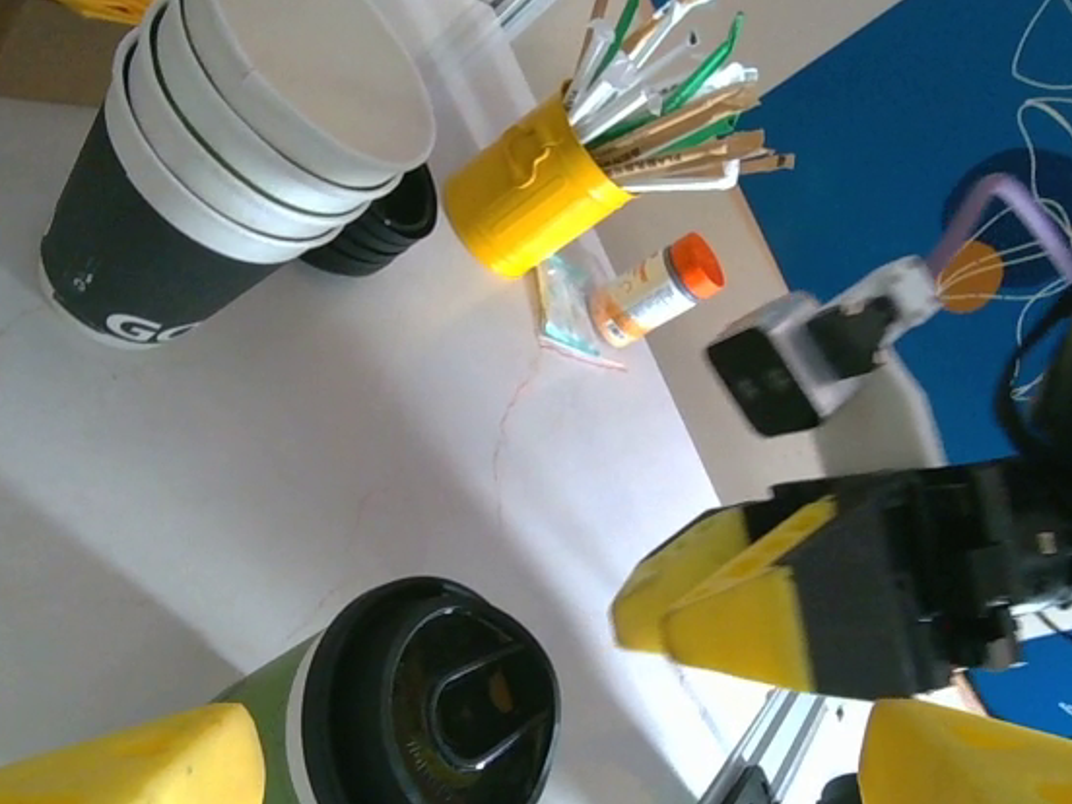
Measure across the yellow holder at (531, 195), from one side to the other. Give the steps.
Physical size ≈ 8.4 cm
Edges: (494, 144), (565, 244)
Size in pixels = √((565 − 494)² + (244 − 144)²) = 123 px
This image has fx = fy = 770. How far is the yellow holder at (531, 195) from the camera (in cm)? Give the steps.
Depth = focal length × physical size ÷ size in pixels = 770 × 8.4 ÷ 123 = 52.6 cm
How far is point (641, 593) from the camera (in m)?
0.251
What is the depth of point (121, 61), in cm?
23.7
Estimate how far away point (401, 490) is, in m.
0.415
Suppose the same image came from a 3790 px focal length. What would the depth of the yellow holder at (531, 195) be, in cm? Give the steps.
Depth = focal length × physical size ÷ size in pixels = 3790 × 8.4 ÷ 123 = 258.8 cm
